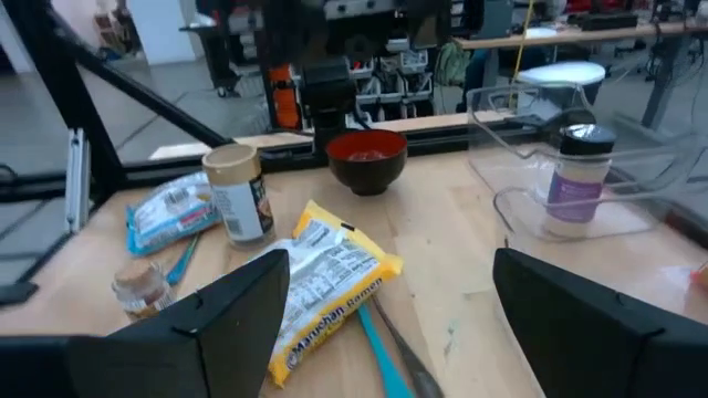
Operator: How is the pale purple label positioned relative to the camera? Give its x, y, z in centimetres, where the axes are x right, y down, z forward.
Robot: [21.5, -0.9, 35.9]
